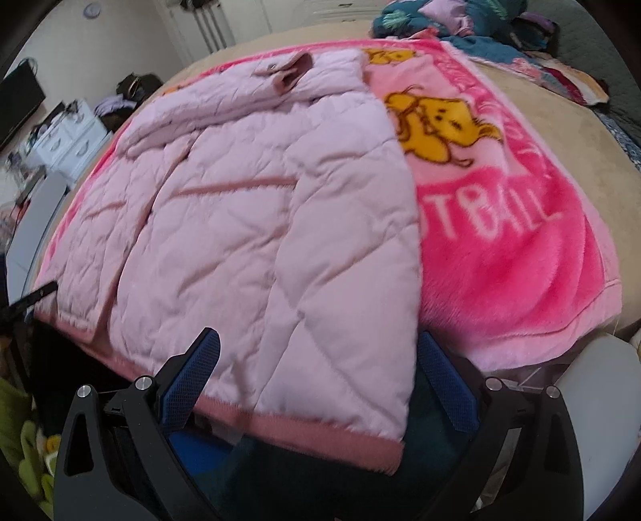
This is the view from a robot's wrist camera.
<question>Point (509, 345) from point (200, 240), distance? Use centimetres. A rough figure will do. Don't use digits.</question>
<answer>Twenty-six centimetres</answer>
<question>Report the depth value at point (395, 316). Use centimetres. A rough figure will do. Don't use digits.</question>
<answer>Ten centimetres</answer>
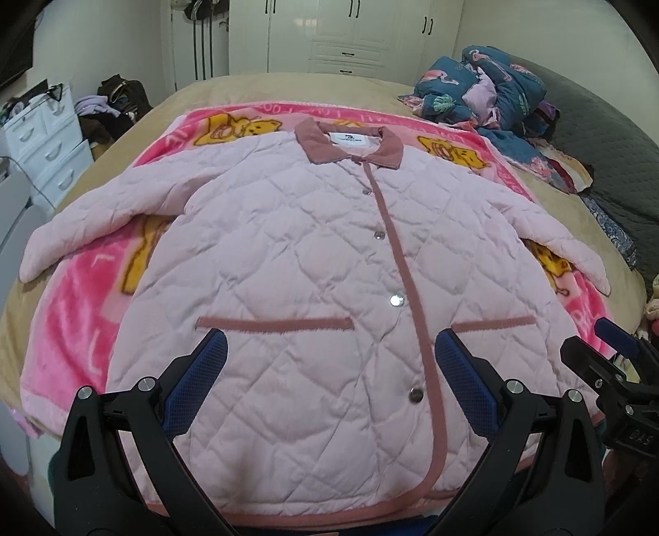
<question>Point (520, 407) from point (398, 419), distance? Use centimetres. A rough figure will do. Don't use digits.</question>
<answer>Fifteen centimetres</answer>
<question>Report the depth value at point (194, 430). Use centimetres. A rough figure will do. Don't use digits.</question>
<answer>Fifteen centimetres</answer>
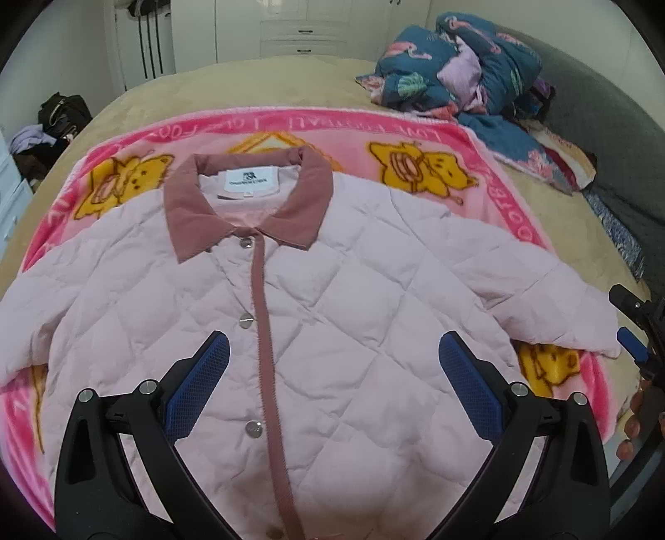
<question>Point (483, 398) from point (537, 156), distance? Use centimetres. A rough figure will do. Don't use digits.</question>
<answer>Ninety-one centimetres</answer>
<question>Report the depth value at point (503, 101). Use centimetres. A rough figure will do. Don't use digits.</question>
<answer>Sixty-three centimetres</answer>
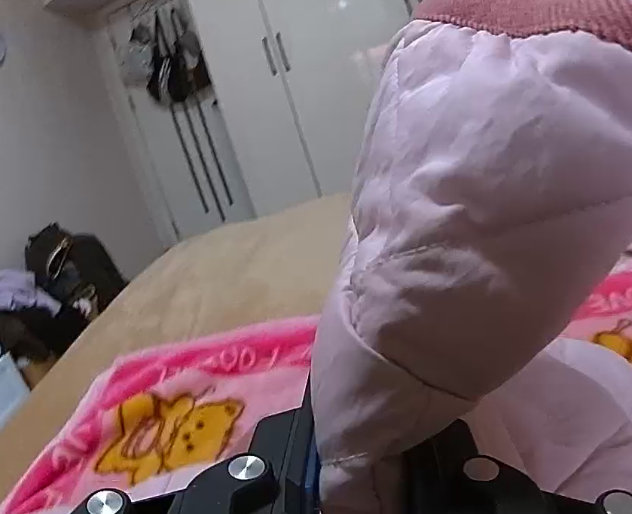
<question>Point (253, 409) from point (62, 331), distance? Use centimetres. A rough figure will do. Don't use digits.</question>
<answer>One hundred forty-one centimetres</answer>
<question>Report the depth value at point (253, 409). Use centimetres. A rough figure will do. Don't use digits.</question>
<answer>Fifty-nine centimetres</answer>
